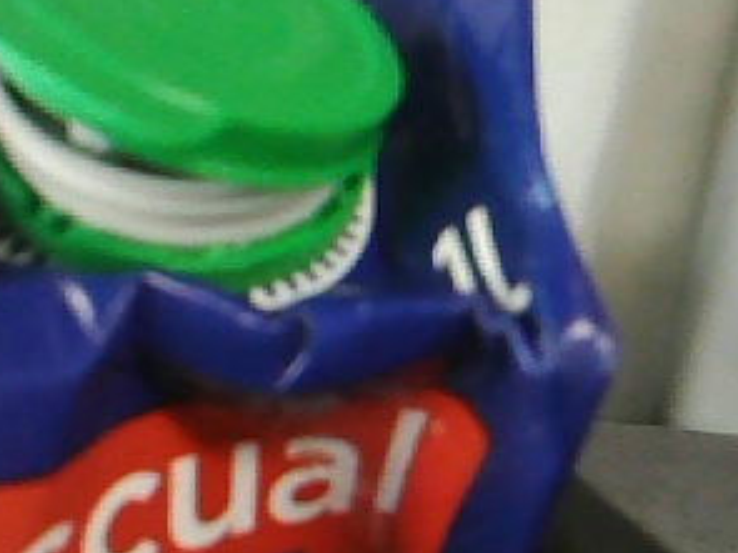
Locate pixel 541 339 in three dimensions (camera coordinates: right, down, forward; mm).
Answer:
(10, 4, 74)

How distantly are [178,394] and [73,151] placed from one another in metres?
0.016

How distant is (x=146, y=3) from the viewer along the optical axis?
7.5 centimetres

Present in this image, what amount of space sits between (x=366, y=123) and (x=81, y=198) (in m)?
0.018

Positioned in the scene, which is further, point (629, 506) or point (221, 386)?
point (629, 506)

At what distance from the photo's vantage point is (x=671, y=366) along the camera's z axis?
68.4cm

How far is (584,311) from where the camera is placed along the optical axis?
72mm

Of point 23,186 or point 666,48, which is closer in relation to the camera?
point 23,186

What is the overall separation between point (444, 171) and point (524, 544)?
0.024m

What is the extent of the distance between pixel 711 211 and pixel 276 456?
23.14 inches

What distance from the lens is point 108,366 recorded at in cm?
6.8

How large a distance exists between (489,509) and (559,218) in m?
0.019

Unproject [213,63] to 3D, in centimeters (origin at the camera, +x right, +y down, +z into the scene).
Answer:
(-0.9, -1.3, 7.3)

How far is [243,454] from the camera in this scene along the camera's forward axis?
77 mm

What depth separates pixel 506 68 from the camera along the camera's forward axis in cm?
8.0

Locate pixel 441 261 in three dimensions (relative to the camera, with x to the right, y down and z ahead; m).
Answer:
(0.005, -0.001, 0.080)

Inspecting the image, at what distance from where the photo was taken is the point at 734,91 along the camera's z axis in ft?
1.992

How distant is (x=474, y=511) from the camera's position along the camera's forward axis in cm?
8.1

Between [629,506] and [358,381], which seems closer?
[358,381]

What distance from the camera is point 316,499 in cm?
8.1

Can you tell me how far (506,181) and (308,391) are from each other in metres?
0.018
